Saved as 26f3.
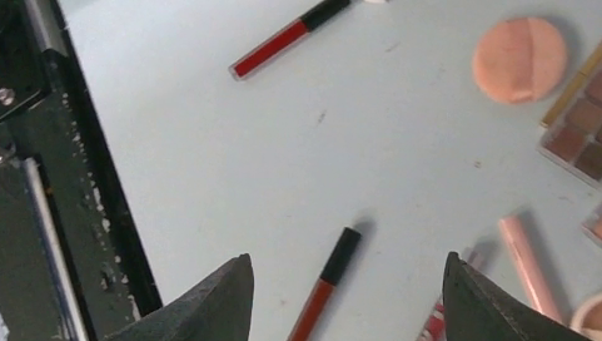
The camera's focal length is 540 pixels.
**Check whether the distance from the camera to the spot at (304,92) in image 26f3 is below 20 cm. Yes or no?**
No

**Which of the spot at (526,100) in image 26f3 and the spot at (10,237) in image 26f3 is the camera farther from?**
spot at (10,237) in image 26f3

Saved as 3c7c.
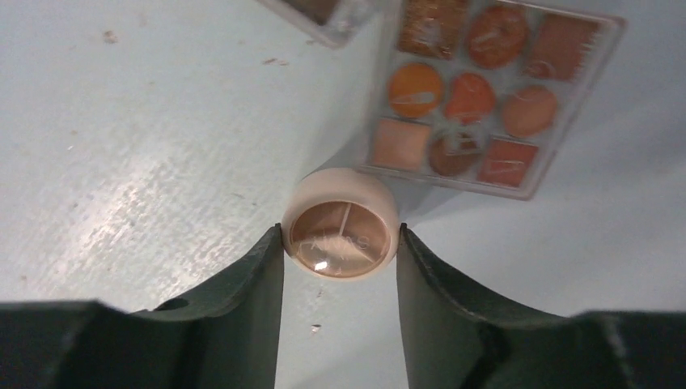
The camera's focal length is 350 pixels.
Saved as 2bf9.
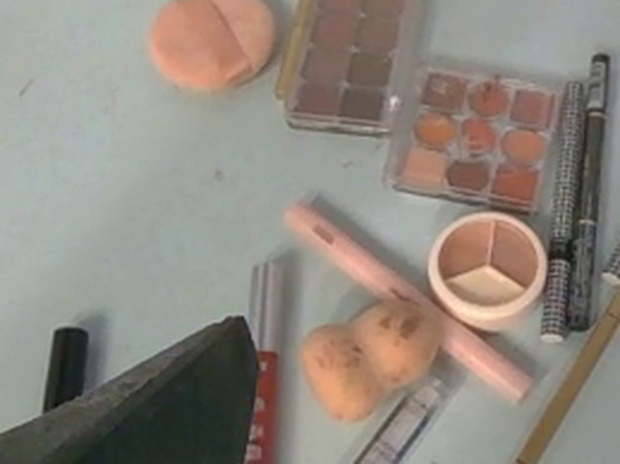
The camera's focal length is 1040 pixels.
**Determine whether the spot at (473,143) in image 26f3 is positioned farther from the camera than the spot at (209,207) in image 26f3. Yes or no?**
No

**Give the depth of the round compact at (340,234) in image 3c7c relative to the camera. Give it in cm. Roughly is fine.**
14

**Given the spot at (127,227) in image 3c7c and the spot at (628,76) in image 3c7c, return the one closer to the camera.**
spot at (628,76) in image 3c7c

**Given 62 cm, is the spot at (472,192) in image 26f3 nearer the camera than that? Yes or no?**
Yes

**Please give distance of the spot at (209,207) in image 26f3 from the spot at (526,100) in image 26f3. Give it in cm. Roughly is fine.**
24

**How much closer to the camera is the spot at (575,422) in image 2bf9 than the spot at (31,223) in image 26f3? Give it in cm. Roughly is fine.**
6

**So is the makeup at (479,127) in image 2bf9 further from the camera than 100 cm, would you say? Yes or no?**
No

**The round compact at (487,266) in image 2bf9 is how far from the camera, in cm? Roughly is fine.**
43

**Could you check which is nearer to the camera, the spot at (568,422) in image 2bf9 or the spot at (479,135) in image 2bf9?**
spot at (568,422) in image 2bf9

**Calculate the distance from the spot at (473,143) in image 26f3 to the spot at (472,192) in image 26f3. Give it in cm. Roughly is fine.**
3

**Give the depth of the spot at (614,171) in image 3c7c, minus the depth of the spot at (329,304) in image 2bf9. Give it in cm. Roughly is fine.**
-31

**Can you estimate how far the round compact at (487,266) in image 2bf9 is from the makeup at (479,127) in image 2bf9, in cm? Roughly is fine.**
7

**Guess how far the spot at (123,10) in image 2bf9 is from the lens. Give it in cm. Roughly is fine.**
53

